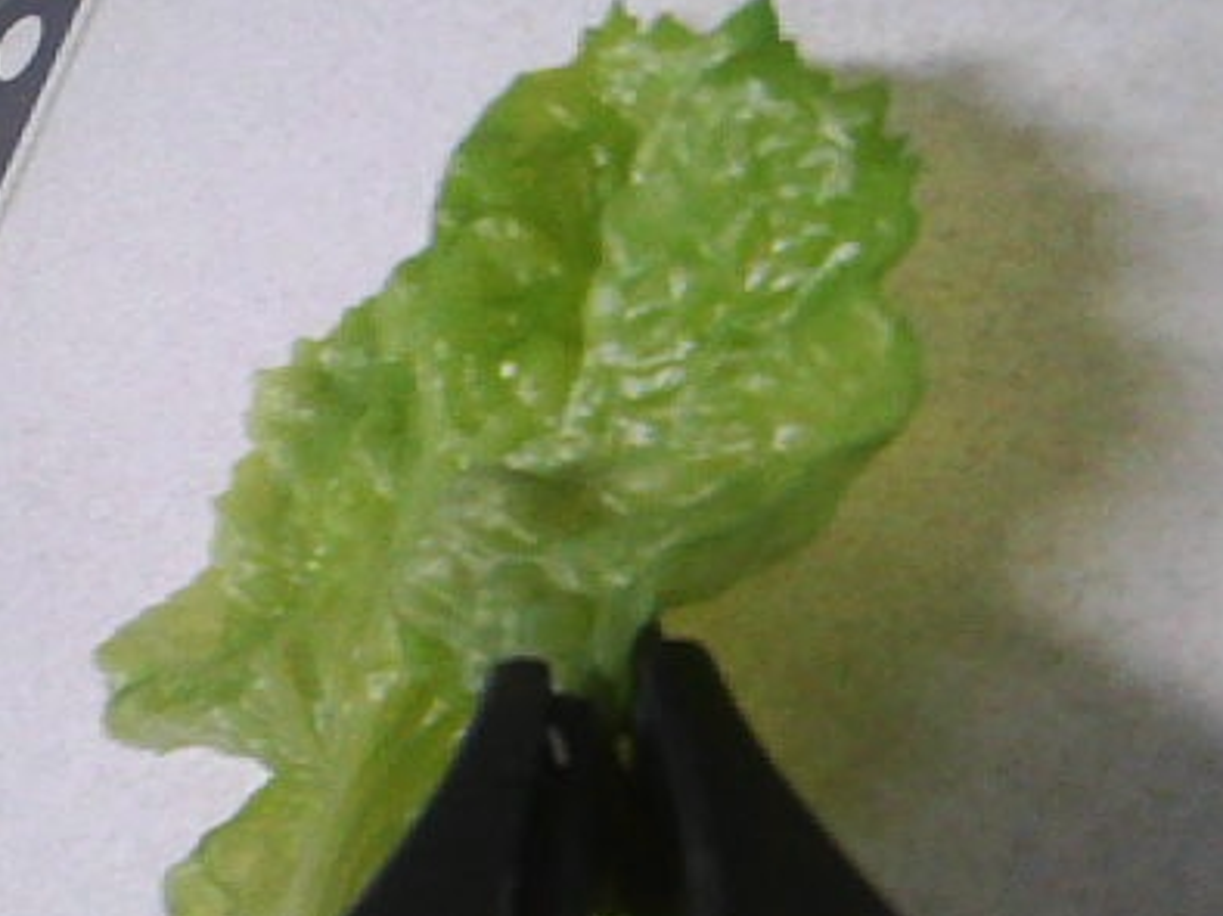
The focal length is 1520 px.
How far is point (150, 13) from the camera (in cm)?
28.5
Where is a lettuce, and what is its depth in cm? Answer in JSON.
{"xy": [637, 361], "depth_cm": 13.5}
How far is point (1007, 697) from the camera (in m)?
0.139
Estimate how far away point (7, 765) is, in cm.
23.3
